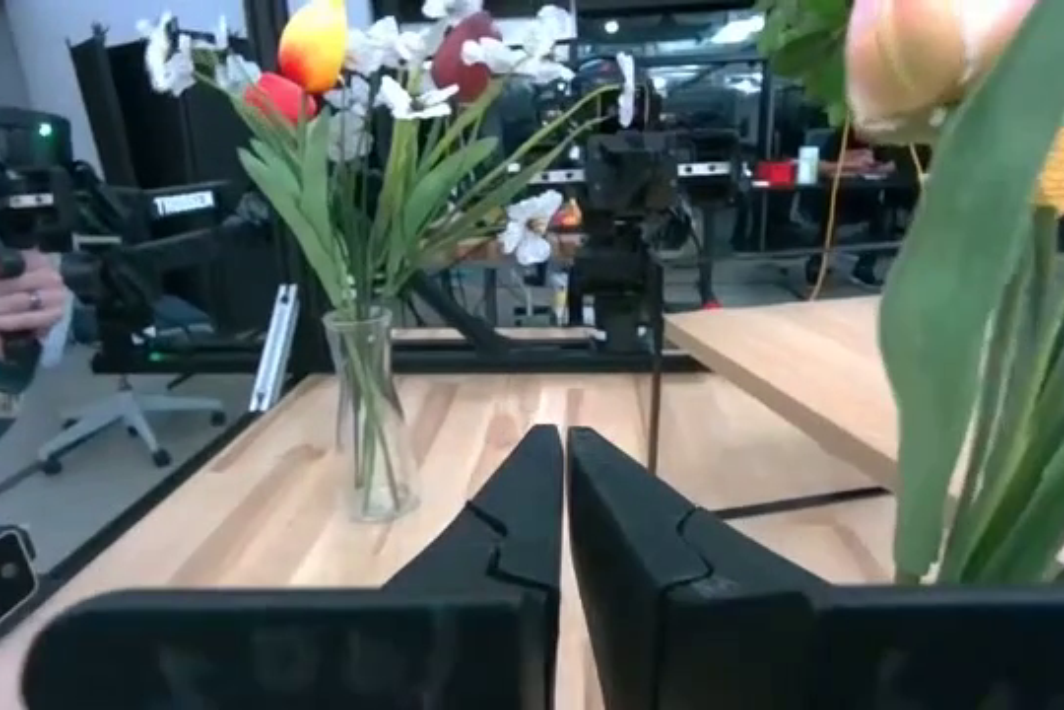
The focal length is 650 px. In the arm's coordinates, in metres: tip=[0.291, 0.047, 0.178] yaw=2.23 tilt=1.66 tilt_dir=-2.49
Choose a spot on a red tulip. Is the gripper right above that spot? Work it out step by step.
Red tulip: at (274, 95)
Going straight down, the gripper lands: below the image
Offset right in the image: about -0.141 m
Offset up in the image: about 0.294 m
Image right, in the arm's axes = (cos(yaw), sin(yaw)) = (cos(2.23), sin(2.23)) = (-0.612, 0.790)
Image up, in the arm's axes = (-sin(yaw), cos(yaw)) = (-0.790, -0.612)
Move = offset right * image right + offset up * image up = -0.141 * (-0.612, 0.790) + 0.294 * (-0.790, -0.612) = (-0.146, -0.291) m
Target = tip + move = (0.291, 0.047) + (-0.146, -0.291) = (0.145, -0.244) m
Distance to move = sqrt((-0.146)^2 + (-0.291)^2) = 0.326 m
Lined up (within 0.02 m)? 0.326 >= 0.02, so no
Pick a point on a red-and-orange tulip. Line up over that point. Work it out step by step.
Red-and-orange tulip: at (314, 32)
Going straight down, the gripper lands: below the image
Offset right in the image: about -0.112 m
Offset up in the image: about 0.290 m
Image right, in the arm's axes = (cos(yaw), sin(yaw)) = (cos(2.23), sin(2.23)) = (-0.612, 0.790)
Image up, in the arm's axes = (-sin(yaw), cos(yaw)) = (-0.790, -0.612)
Move = offset right * image right + offset up * image up = -0.112 * (-0.612, 0.790) + 0.290 * (-0.790, -0.612) = (-0.161, -0.266) m
Target = tip + move = (0.291, 0.047) + (-0.161, -0.266) = (0.130, -0.219) m
Distance to move = sqrt((-0.161)^2 + (-0.266)^2) = 0.311 m
Lined up already (within 0.02 m)? 0.311 >= 0.02, so no
